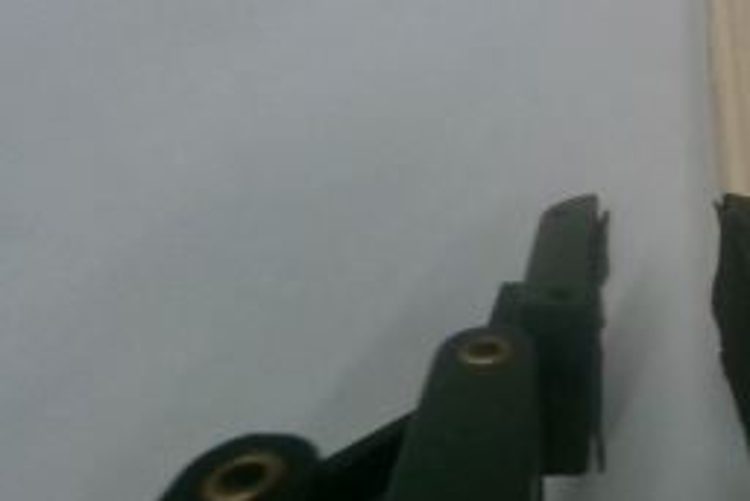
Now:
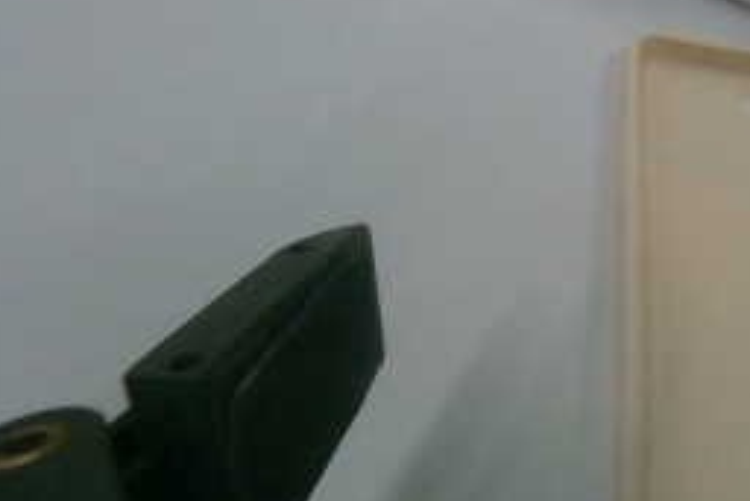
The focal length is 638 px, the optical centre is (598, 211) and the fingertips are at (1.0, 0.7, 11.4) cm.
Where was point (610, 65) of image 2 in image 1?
out of view
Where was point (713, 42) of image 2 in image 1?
out of view
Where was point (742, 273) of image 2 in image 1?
out of view
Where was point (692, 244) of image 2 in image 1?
out of view
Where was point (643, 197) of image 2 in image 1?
[737, 83]
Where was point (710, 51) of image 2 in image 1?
out of view
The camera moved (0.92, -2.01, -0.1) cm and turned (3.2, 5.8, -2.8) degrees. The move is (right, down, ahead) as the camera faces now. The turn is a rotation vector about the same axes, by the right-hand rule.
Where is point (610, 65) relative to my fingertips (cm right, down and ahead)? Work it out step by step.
Same point in image 1: out of view, so can't triangulate
Estimated depth ≈ 22.2 cm
Right of the camera = (x - centre x) * depth / focal length = (610 - 598) * 22.2 / 638 = 0.4 cm
Down from the camera = (y - centre y) * depth / focal length = (65 - 211) * 22.2 / 638 = -5.1 cm
Offset = (right, down, depth) - fingertips = (0.4, -5.1, 22.2) - (1.0, 0.7, 11.4) = (-0.6, -5.8, 10.8) cm
Would closing now pinch that exact spot? no
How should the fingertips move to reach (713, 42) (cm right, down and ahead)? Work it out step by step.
Same point in image 1: out of view, so can't triangulate
Estimated depth ≈ 22.5 cm
Right of the camera = (x - centre x) * depth / focal length = (713 - 598) * 22.5 / 638 = 4.1 cm
Down from the camera = (y - centre y) * depth / focal length = (42 - 211) * 22.5 / 638 = -6.0 cm
Offset = (right, down, depth) - fingertips = (4.1, -6.0, 22.5) - (1.0, 0.7, 11.4) = (3.1, -6.7, 11.1) cm
Would closing now pinch that exact spot? no
